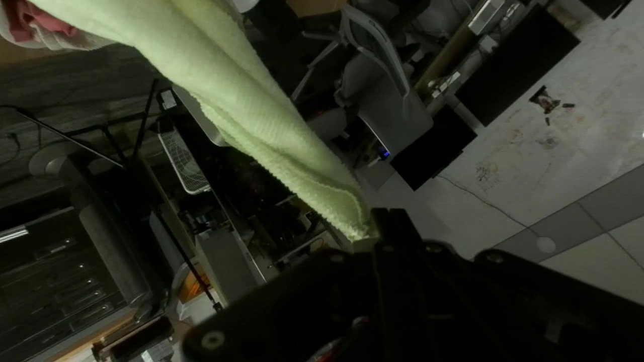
Need depth of the point at column 37, row 199 from the camera.
A: 1.00m
B: 2.35m
C: 0.66m
D: 1.54m
B

Depth to the point at column 79, row 236, please.
A: 1.02m
B: 2.33m
C: 1.54m
D: 3.54m
B

Give me the depth of the point at column 16, row 75.
A: 1.02m
B: 1.64m
B

the camera and the point at column 568, row 163 more than 4m apart?
A: No
B: Yes
A

